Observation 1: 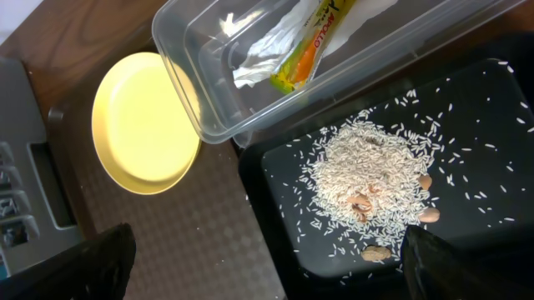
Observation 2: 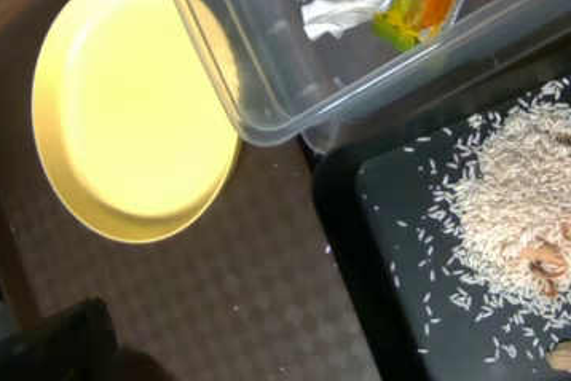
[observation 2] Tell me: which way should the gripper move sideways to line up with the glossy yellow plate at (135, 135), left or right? left
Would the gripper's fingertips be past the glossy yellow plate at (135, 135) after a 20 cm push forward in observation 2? no
